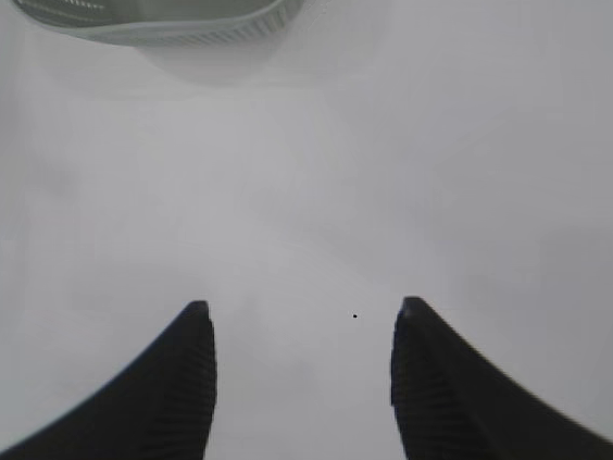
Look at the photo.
* **the spot at pixel (425, 443) z-depth:** 10 cm
* **distance camera to the spot at pixel (252, 172):** 34 cm
* **farther from viewpoint the spot at pixel (29, 305) vs the spot at pixel (578, 10):** the spot at pixel (29, 305)
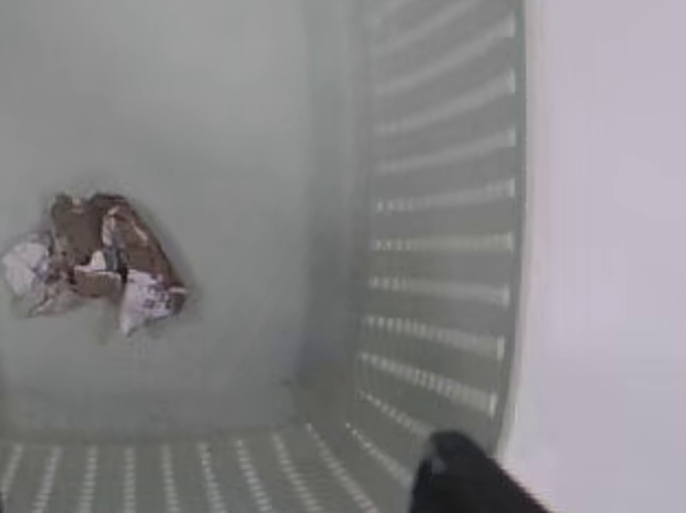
* **the spot at pixel (115, 270) z-depth:** 27 cm
* **distance camera to the spot at pixel (209, 459):** 28 cm
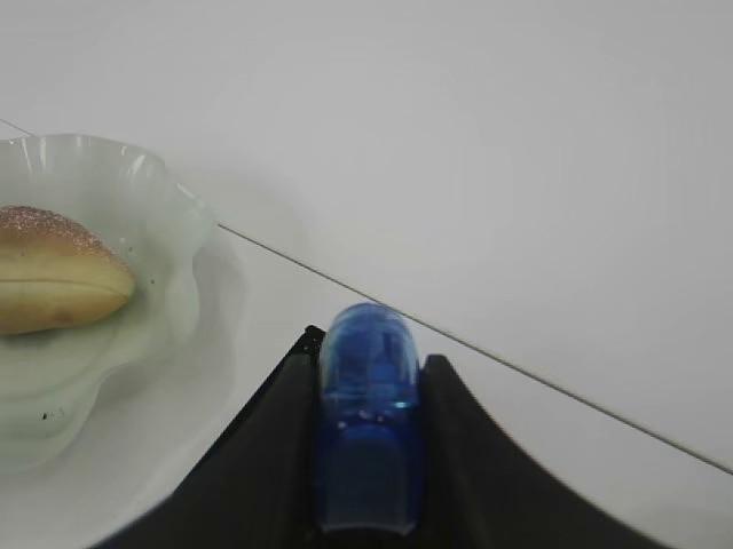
* **the spot at pixel (427, 507) z-depth:** 9 cm
* **distance camera to the spot at pixel (18, 26):** 60 cm
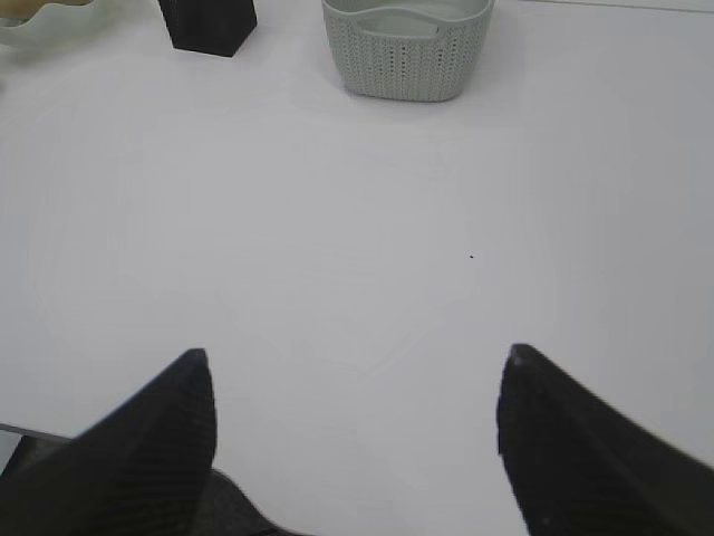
* **the spot at pixel (605, 210) z-depth:** 43 cm
* **distance camera to the spot at pixel (320, 434):** 33 cm
